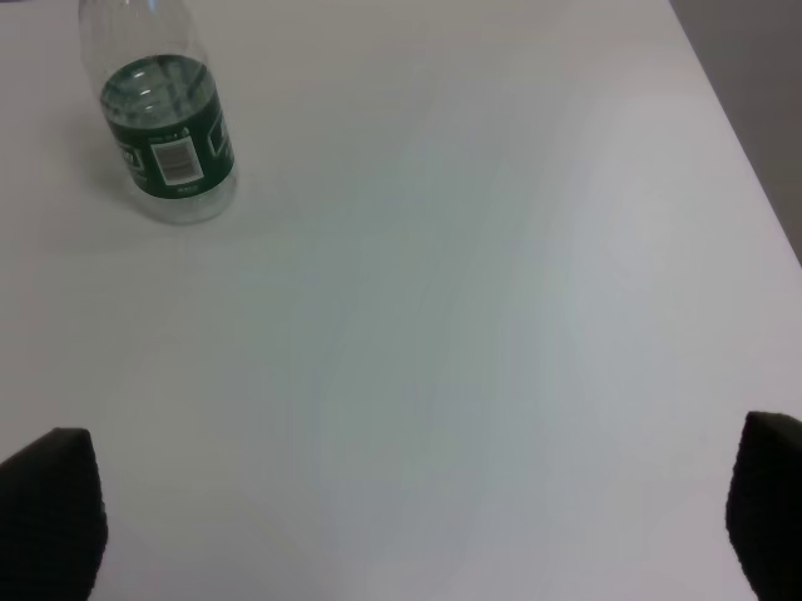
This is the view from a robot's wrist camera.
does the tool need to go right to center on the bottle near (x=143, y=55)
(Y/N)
N

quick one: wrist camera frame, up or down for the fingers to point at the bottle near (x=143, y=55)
up

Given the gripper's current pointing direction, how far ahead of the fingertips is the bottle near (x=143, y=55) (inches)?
roughly 11.5 inches

